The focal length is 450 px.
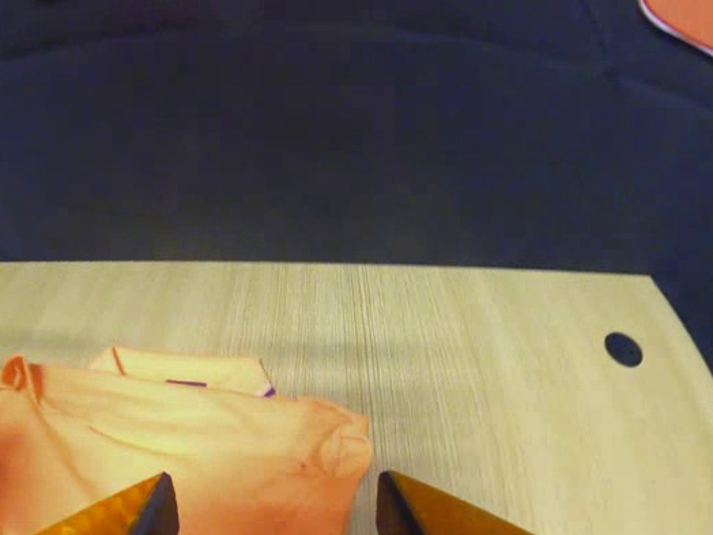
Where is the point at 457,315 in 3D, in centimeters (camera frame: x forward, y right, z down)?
(46.5, 11.2, 5.6)

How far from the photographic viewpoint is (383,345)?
0.418m

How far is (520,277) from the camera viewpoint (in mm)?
533

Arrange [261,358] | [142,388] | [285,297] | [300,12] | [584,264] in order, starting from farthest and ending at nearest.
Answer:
[584,264] > [285,297] > [261,358] > [142,388] > [300,12]

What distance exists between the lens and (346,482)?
0.950 ft

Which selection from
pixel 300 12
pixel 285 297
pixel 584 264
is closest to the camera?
pixel 300 12

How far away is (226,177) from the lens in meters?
0.417

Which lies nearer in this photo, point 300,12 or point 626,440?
point 300,12

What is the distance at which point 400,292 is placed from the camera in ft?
1.605

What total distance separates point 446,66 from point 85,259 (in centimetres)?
49.4

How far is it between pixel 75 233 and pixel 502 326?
0.516m

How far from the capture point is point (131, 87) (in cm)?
32.5

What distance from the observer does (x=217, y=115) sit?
14.19 inches

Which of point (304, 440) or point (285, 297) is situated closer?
point (304, 440)

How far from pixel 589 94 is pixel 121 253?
0.565 meters

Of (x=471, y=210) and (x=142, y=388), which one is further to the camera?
(x=471, y=210)

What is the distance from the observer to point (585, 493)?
0.289 m

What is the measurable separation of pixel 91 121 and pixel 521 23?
1.330ft

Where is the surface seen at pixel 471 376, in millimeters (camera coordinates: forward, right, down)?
(394, 113, 113)

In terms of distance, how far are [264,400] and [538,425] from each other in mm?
248

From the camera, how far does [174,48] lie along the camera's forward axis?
0.302m

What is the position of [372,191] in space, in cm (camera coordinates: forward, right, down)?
(44.1, 1.8, -8.8)

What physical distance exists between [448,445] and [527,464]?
75mm
